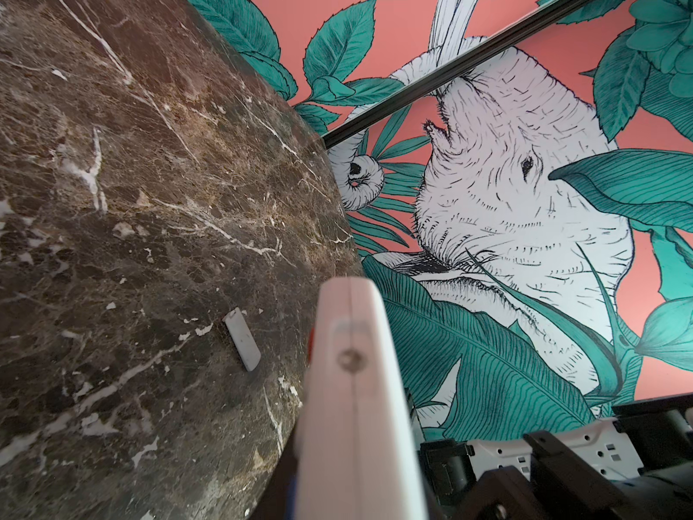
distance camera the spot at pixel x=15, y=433 About 14.8 cm.
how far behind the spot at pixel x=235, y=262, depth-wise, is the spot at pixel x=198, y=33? About 8.3 cm.
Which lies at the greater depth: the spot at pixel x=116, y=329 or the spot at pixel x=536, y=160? The spot at pixel x=536, y=160.
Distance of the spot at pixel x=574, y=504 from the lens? About 13.6 cm.
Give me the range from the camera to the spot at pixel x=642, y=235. About 63.9 cm.
